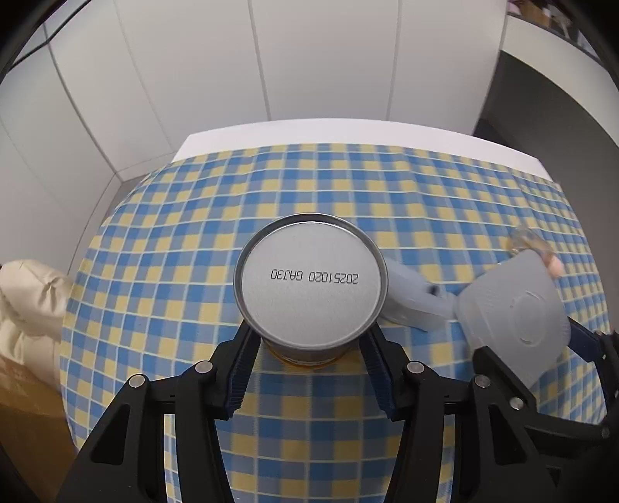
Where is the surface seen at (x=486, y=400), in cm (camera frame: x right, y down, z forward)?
(5.7, 4.4, 5.0)

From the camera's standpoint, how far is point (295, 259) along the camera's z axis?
87mm

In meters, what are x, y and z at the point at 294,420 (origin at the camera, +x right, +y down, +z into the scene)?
(-0.007, 0.086, 0.109)

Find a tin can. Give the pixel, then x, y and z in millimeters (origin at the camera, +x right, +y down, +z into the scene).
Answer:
(310, 279), at (1, 6, 83)

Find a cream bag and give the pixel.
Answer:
[27,298]

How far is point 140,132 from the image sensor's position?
0.741m

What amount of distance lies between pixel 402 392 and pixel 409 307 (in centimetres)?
5.0

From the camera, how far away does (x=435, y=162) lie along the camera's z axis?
19.8 centimetres

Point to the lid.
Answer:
[515,310]

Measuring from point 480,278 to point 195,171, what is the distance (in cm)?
25.5

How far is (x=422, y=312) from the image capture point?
10.5 cm

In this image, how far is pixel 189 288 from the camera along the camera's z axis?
0.488 ft

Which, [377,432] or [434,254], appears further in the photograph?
[434,254]

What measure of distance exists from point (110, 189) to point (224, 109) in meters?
0.760

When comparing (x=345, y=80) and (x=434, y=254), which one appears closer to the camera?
(x=434, y=254)

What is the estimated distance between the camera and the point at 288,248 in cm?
9.0

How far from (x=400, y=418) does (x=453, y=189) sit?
19.6 centimetres

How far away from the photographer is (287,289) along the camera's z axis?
0.082 metres

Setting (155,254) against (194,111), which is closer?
(155,254)

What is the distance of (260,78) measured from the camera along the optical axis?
0.639m
